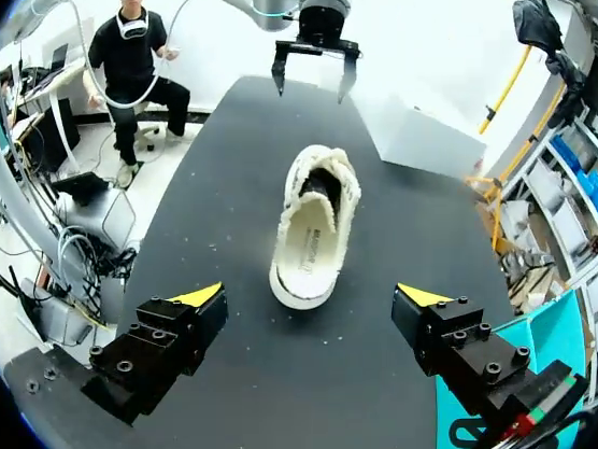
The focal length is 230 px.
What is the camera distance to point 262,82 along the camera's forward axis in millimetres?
618

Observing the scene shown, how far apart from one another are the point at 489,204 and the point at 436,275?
2.09 metres

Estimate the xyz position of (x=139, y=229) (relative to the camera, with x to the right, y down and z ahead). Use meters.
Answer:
(-0.828, 0.043, 0.967)

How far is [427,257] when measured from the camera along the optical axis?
0.34 meters

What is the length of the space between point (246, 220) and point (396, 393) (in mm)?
307

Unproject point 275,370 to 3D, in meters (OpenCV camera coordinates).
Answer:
(-0.027, 0.157, 0.207)

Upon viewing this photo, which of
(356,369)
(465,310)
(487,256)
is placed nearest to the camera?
(465,310)

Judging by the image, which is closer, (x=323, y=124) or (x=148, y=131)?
(x=323, y=124)

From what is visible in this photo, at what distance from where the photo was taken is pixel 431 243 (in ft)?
1.17

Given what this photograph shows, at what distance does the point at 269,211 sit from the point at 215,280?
128mm

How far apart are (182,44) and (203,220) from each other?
1.65 meters

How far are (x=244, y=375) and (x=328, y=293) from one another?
13.4 cm

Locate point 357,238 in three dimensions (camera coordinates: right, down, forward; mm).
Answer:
(87, 21, 333)

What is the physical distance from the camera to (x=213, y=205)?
1.038ft

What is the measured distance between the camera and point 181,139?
1.44 meters

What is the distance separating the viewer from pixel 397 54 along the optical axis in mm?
1078

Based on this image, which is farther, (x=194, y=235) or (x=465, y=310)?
(x=194, y=235)

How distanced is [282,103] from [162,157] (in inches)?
47.53

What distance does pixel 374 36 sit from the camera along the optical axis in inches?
39.58

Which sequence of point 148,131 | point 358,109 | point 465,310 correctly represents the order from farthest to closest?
point 148,131
point 358,109
point 465,310

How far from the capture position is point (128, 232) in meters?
0.89

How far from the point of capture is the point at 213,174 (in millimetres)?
350
